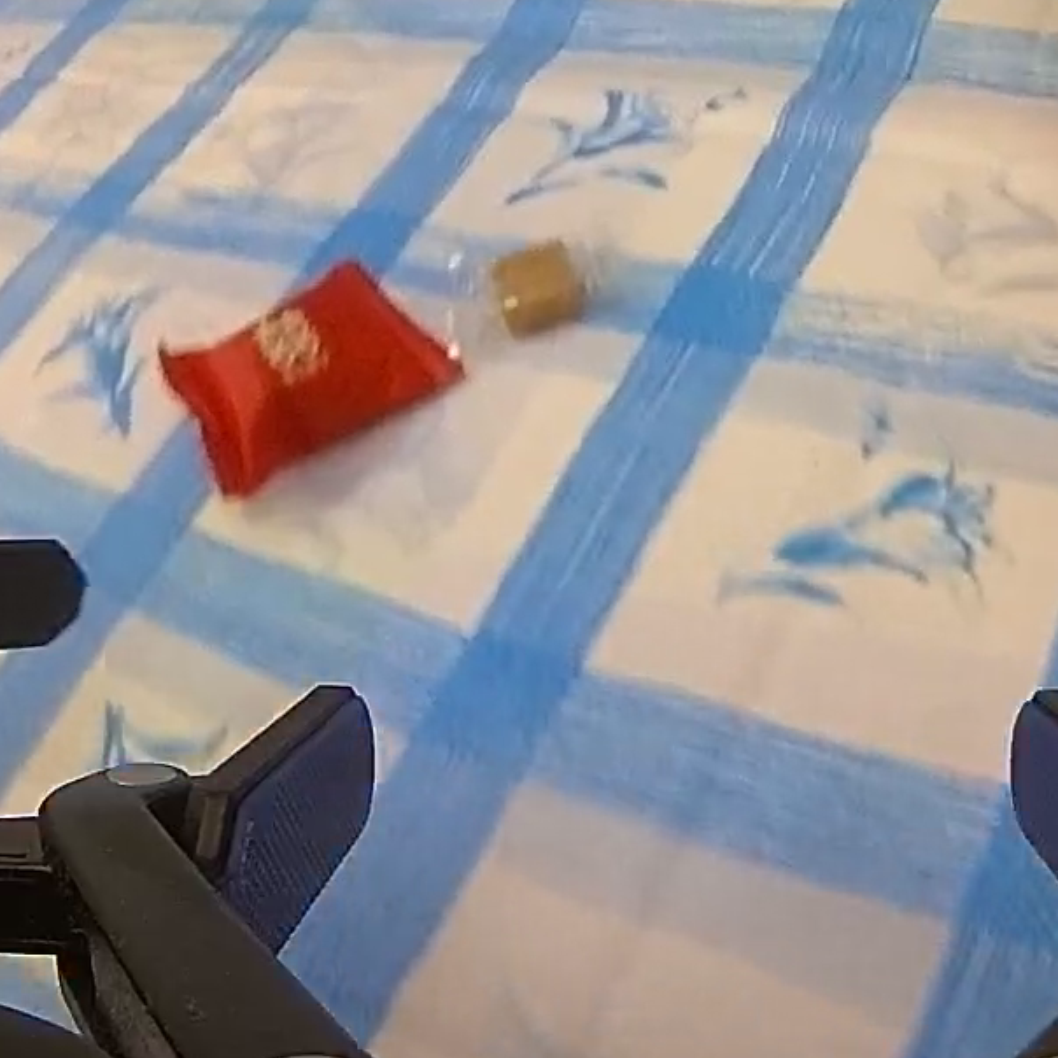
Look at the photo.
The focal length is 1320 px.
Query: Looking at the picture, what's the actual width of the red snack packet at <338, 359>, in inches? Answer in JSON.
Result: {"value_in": 1.4}
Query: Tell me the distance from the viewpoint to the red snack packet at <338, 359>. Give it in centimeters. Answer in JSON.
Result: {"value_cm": 31.0}
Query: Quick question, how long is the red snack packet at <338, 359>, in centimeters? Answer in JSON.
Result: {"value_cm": 6.0}
